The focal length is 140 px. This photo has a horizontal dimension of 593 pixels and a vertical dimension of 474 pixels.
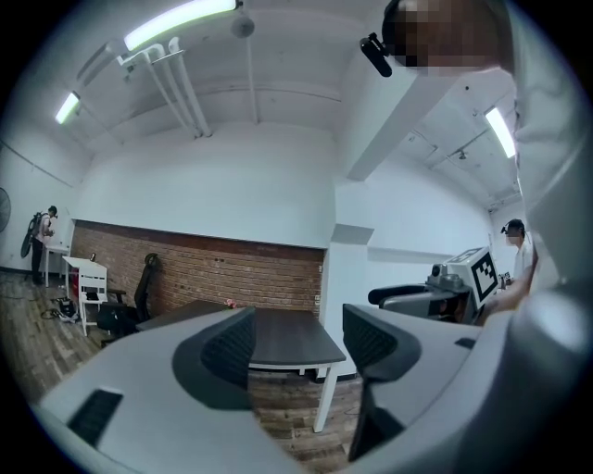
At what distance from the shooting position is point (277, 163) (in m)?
1.48

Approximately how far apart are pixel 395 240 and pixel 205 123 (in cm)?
271.4

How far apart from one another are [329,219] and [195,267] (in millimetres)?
1489

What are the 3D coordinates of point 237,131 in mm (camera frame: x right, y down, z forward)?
(-782, -1402, 1517)

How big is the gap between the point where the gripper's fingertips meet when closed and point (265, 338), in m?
0.86

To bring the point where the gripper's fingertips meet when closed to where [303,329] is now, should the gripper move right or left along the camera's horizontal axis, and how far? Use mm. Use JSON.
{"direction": "right", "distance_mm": 42}

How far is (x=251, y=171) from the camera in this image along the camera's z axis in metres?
1.42

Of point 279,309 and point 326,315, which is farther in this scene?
point 279,309

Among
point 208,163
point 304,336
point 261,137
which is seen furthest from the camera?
point 261,137

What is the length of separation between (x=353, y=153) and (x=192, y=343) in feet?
4.89

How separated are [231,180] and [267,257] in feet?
3.05

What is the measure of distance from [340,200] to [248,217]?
890mm

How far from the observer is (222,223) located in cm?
128.0

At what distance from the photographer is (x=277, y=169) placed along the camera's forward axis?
1.46 metres

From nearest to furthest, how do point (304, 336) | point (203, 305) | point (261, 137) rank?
point (304, 336) → point (203, 305) → point (261, 137)

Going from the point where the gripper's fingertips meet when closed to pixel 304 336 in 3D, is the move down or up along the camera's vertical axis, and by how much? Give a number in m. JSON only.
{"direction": "down", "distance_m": 0.601}

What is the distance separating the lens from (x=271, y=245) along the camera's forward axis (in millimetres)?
1429

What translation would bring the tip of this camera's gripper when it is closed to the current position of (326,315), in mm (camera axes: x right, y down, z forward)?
(267, 664, 1054)

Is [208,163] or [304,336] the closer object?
[304,336]

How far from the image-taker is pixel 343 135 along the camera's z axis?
1.36m

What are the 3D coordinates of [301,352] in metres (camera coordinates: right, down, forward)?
(0.027, 0.615, 0.618)

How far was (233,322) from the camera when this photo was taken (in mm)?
64

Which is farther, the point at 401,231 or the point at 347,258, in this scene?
the point at 401,231

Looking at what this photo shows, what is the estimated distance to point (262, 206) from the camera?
135.9 cm

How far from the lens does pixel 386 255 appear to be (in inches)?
60.29

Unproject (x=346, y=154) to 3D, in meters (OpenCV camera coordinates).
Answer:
(0.520, -0.857, 1.271)

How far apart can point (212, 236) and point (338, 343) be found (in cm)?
159.4
